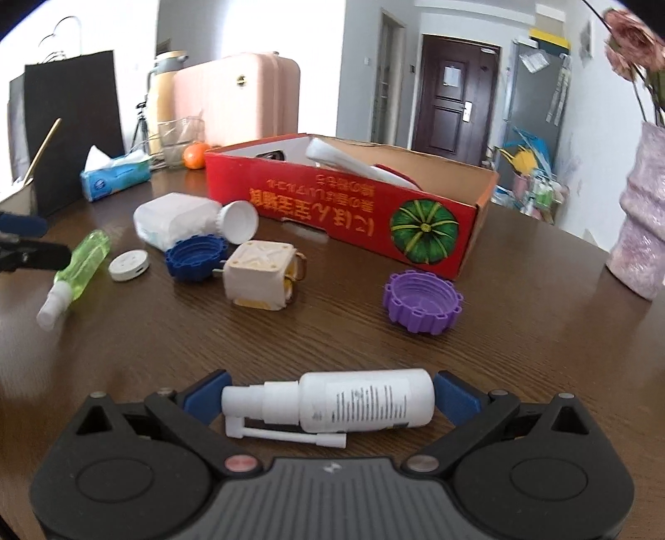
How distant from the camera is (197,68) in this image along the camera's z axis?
1.578ft

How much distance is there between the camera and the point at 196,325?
19.3 cm

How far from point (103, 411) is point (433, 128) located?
4.901 m

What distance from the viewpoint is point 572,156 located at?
4.700ft

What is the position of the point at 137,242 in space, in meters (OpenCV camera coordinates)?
(-0.216, -0.064, 0.288)

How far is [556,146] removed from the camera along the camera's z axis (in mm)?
1945

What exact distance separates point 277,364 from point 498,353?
145 millimetres

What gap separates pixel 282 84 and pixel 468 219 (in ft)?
1.654

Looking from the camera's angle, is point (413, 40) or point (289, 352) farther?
point (413, 40)

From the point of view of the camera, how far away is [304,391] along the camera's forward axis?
0.390 ft

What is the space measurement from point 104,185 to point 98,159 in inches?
2.07

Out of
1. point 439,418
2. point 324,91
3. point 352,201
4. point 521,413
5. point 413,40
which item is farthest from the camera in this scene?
point 413,40

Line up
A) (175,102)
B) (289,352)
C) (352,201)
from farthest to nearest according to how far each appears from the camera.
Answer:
(175,102) > (352,201) > (289,352)

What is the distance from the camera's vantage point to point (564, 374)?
0.171m

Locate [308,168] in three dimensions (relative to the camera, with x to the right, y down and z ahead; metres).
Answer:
(-0.023, -0.123, 0.270)

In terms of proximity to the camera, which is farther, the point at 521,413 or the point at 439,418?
the point at 439,418

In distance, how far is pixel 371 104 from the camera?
2951mm

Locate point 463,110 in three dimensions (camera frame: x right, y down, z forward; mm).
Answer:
(1858, -2721, 3531)

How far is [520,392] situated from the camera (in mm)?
161

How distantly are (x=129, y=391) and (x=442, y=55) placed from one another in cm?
498.0

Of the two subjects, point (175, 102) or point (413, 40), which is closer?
point (175, 102)

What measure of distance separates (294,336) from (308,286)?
0.180ft

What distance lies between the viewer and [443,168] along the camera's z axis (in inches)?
15.93
